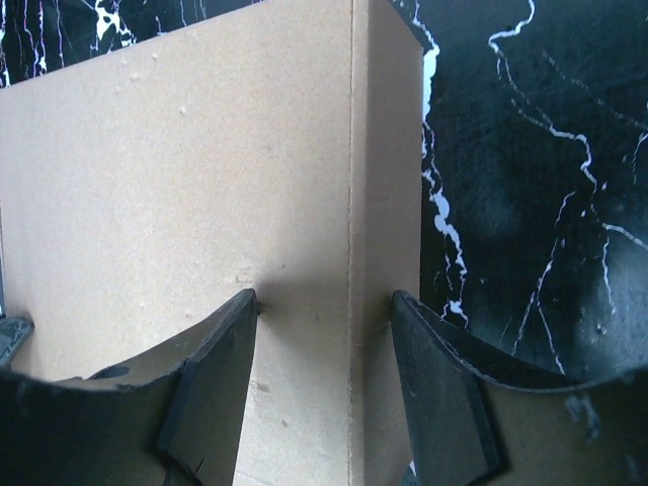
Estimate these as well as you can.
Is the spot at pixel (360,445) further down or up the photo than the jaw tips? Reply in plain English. The spot at pixel (360,445) is further down in the photo.
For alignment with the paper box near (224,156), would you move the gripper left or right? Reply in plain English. It's left for the paper box near (224,156).
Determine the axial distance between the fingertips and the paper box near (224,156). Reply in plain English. 4.2 cm along the approach axis.
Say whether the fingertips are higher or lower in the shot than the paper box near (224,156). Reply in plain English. In the shot, the fingertips appear lower than the paper box near (224,156).
